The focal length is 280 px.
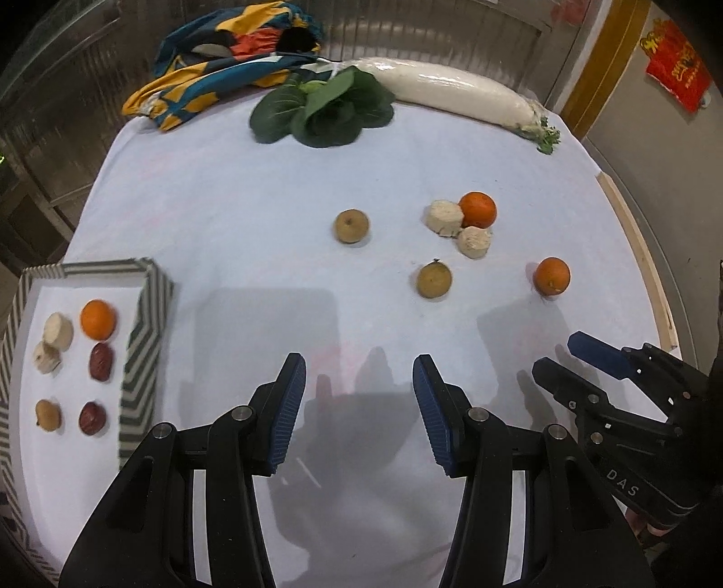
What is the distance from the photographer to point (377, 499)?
0.435 ft

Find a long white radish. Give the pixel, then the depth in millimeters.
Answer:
(452,91), 280 millimeters

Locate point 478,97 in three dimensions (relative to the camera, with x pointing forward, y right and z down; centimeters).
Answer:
(28.1, 16.4, -26.8)

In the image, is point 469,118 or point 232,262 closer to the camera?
point 232,262

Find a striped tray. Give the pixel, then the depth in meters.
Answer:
[144, 316], 0.137 meters

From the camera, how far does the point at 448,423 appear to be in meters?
0.07

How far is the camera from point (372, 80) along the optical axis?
0.23m

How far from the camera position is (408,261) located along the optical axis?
8.01 inches

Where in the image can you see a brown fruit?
(48, 414)

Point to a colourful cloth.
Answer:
[225,59]

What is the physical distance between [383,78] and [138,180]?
322 millimetres

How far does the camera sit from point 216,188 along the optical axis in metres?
0.22

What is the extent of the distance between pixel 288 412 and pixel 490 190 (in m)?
0.27

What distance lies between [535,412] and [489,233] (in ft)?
0.47

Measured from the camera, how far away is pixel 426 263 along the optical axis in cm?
20.4

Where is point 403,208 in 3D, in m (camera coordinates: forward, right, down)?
(0.225, 0.039, -0.074)

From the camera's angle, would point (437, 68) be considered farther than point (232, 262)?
Yes

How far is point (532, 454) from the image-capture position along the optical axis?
0.203ft

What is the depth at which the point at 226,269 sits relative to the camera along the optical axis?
187 mm

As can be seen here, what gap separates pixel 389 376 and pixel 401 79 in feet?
1.13

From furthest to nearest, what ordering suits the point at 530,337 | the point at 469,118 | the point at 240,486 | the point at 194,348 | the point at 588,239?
the point at 469,118
the point at 588,239
the point at 530,337
the point at 194,348
the point at 240,486
